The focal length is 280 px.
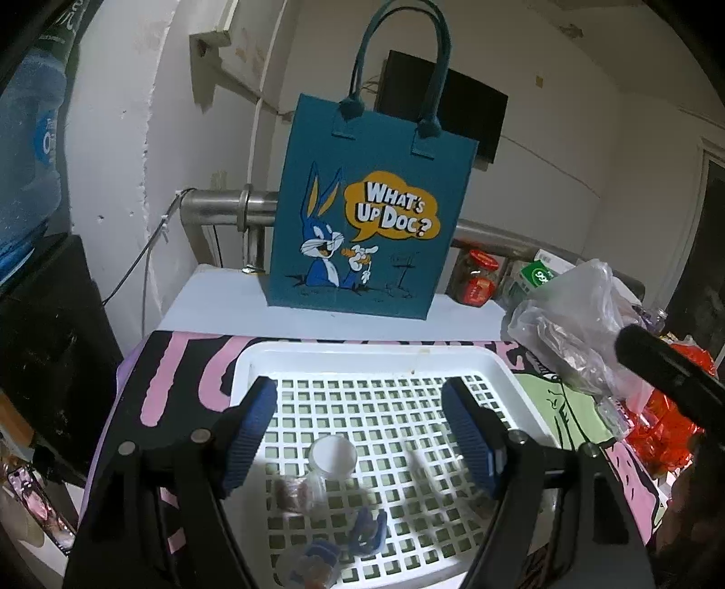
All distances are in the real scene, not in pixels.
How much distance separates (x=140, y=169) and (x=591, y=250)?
115.44 inches

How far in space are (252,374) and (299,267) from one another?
185mm

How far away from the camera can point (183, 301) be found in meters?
0.355

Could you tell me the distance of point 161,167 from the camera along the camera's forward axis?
0.271m

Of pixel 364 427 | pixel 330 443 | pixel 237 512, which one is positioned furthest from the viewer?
pixel 364 427

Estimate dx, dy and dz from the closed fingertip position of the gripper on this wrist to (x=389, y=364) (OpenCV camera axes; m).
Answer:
(0.033, 0.030, 0.174)

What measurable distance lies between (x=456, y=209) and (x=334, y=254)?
0.191m

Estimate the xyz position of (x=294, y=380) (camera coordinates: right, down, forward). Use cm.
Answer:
(-6.6, 7.6, 27.2)

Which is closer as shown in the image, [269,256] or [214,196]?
[214,196]

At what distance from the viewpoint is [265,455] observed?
0.644ft

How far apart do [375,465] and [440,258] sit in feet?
1.013

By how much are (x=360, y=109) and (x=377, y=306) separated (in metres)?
0.289

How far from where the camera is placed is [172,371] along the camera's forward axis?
0.247 meters

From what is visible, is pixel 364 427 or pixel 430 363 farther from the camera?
pixel 430 363

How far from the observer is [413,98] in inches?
44.71

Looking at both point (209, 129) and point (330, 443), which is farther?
point (209, 129)

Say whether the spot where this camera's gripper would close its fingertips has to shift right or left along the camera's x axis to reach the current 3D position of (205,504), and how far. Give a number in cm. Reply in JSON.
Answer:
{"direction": "left", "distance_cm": 3.6}

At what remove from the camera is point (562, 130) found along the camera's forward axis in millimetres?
1319

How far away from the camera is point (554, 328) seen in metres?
0.382

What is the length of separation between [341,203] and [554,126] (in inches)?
80.88

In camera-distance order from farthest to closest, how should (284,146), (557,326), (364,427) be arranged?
1. (284,146)
2. (557,326)
3. (364,427)

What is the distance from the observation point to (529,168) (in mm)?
1482

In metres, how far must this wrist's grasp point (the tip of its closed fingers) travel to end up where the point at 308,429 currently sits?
0.131

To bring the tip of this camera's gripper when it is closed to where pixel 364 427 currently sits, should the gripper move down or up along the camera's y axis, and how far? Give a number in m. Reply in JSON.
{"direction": "down", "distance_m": 0.078}

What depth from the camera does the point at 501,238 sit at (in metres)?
0.532

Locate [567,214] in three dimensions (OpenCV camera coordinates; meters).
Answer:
(1.700, -0.751, 1.712)

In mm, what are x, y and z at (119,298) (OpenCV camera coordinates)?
(-367, -11, 309)
